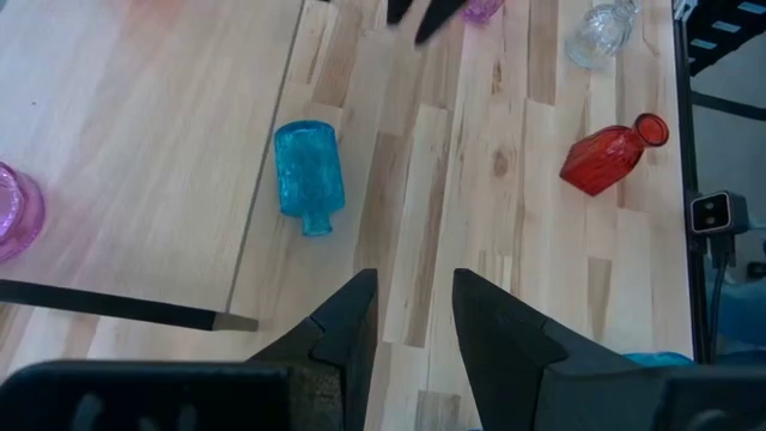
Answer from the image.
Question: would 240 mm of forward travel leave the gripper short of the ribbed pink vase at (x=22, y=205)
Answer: no

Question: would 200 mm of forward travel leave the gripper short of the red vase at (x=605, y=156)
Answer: yes

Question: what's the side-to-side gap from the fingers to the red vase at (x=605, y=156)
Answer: right 230 mm

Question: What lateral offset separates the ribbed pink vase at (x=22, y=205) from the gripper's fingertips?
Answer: left 223 mm

